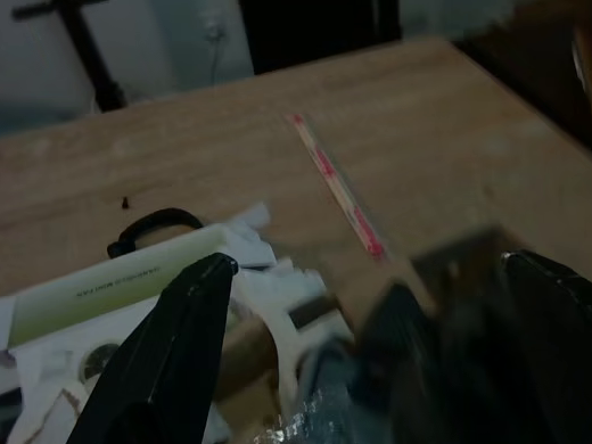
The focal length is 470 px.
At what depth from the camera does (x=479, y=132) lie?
392 mm

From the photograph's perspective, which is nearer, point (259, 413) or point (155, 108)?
point (259, 413)

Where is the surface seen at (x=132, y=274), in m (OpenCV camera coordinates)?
(-0.094, 0.030, 0.274)

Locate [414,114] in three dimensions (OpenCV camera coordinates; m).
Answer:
(0.112, -0.101, 0.426)

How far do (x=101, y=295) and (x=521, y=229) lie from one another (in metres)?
0.267

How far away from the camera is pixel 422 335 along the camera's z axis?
17.6 cm

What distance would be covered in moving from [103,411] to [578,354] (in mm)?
75

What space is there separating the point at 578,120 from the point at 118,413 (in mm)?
452

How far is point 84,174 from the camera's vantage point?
1.439 ft

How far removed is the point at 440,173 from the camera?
36.1 centimetres

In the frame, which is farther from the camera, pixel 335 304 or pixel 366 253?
pixel 366 253

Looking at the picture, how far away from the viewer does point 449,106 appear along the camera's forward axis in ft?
1.406

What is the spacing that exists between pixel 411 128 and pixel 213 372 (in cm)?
36.2

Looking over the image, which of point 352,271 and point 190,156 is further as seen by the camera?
point 190,156

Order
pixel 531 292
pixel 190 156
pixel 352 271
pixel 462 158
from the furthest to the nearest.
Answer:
pixel 190 156 → pixel 462 158 → pixel 352 271 → pixel 531 292

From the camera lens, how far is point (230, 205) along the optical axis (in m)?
0.372

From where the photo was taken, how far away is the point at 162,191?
401 mm

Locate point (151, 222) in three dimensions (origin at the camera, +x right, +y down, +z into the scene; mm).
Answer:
(-109, 0, 361)

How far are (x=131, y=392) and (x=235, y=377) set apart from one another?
0.159m

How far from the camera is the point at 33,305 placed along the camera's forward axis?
27.0cm

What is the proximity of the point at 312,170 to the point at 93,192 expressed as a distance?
7.62 inches

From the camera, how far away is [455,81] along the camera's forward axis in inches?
18.09

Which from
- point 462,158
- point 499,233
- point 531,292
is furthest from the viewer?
point 462,158
